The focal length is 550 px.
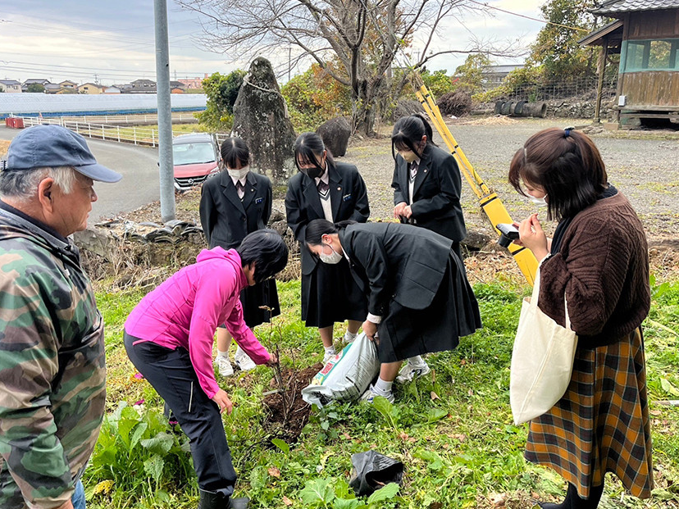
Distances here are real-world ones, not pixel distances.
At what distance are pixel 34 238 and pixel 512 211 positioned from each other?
8.37 meters

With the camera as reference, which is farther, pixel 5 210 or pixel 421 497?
pixel 421 497

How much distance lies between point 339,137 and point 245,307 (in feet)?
45.5

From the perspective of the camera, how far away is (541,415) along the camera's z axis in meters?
2.27

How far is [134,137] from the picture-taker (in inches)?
1109

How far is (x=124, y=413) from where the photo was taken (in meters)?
3.14

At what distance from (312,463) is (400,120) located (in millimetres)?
2532

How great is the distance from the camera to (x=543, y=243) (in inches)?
89.0

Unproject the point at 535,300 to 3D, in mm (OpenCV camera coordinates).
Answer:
(766, 179, 2165)

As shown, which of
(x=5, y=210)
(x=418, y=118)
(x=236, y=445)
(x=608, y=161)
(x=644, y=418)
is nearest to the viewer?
(x=5, y=210)

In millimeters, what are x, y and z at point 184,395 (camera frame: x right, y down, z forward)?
(-751, 684, 2646)

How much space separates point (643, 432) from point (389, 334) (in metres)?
1.60

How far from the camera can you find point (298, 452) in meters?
3.23

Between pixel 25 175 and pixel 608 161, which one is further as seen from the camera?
pixel 608 161

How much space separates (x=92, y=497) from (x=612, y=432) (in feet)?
8.32

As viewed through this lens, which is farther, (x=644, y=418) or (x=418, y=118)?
(x=418, y=118)

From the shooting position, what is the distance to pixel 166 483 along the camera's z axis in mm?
2971

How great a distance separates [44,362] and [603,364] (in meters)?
1.96

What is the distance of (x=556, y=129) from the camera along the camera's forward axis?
2.09 metres

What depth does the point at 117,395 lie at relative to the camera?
4157mm

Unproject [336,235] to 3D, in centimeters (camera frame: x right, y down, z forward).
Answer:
(-2, -13, 363)

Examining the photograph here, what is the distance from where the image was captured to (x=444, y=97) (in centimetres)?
3245

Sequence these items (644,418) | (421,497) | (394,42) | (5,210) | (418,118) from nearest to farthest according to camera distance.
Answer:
(5,210) < (644,418) < (421,497) < (418,118) < (394,42)
